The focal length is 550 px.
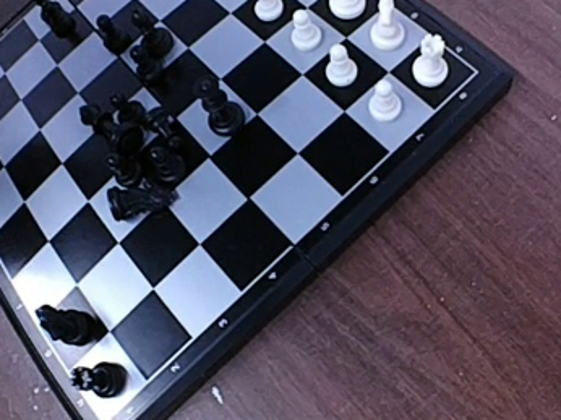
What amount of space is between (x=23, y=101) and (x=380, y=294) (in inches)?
9.53

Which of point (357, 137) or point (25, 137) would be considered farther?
point (25, 137)

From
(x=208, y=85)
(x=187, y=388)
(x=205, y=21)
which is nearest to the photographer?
(x=187, y=388)

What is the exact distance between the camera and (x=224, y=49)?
29.5cm

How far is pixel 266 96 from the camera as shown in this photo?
0.280 meters

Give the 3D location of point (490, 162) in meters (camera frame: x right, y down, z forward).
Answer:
(0.105, -0.024, 0.262)

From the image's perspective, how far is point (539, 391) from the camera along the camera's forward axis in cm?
22.4

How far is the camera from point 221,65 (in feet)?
0.957

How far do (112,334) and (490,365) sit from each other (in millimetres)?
180

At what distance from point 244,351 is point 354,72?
0.483ft

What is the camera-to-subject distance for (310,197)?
0.259 metres

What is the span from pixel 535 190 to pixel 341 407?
0.142 meters

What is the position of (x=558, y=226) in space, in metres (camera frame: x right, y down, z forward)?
(0.135, 0.008, 0.245)

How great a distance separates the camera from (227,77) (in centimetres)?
28.9

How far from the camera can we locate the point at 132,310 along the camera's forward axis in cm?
26.0

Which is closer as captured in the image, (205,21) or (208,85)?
(208,85)

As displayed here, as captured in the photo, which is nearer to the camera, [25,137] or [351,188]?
[351,188]

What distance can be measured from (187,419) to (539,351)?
171 mm

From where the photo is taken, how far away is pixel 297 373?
9.88 inches

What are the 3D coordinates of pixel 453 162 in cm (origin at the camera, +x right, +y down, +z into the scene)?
(8.6, -2.4, 26.6)

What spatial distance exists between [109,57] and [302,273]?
0.574 feet

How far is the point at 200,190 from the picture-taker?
0.891 ft

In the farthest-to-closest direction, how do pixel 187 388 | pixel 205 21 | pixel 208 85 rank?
pixel 205 21, pixel 208 85, pixel 187 388
